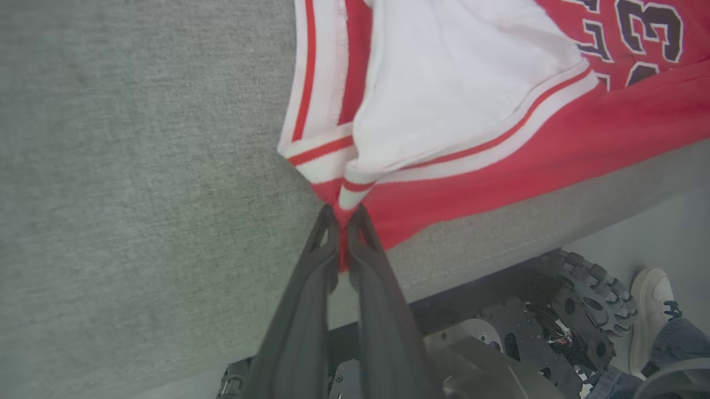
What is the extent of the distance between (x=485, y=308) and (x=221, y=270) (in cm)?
43.1

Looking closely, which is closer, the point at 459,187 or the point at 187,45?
the point at 187,45

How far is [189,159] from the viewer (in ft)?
0.346

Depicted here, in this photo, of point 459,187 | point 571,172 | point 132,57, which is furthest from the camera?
point 571,172

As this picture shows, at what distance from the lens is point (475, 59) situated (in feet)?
0.429

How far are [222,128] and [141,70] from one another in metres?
0.034

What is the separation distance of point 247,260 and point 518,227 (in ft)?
0.534

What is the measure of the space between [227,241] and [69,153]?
0.207 feet

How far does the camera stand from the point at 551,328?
443mm

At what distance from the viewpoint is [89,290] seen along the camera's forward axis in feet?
0.310

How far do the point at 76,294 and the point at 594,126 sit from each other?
27.2 cm

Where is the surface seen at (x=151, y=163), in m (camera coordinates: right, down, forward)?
(-0.077, -0.009, 0.101)

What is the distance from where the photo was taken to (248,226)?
0.370ft

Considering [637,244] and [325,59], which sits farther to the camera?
[637,244]

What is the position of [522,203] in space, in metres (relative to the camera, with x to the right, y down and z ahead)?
(0.105, 0.010, 0.168)

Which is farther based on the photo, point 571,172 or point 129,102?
point 571,172

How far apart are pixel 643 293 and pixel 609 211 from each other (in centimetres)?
92.6

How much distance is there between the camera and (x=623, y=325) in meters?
0.434

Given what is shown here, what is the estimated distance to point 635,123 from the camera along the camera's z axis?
17.4cm

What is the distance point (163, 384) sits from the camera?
0.388 ft

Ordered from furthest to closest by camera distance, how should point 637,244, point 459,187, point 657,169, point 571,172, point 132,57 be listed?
1. point 637,244
2. point 657,169
3. point 571,172
4. point 459,187
5. point 132,57

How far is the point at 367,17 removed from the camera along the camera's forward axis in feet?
0.376

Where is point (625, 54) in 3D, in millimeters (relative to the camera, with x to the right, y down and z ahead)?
(182, -90, 174)
